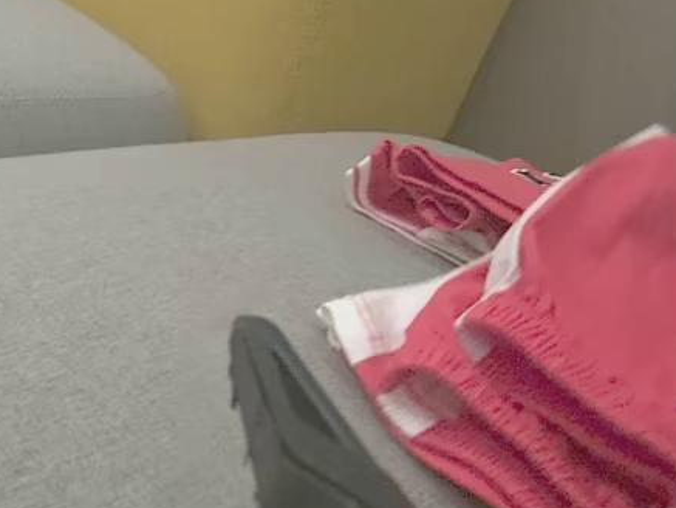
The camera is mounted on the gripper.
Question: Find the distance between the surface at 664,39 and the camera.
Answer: Its depth is about 0.846 metres.

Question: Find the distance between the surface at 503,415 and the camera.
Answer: Its depth is about 0.264 metres.

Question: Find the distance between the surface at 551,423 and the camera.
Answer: Its depth is about 0.264 metres.

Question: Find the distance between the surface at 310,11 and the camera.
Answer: Its depth is about 0.712 metres.

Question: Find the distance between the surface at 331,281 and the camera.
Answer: Its depth is about 0.364 metres.

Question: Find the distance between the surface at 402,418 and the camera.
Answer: Its depth is about 0.280 metres.

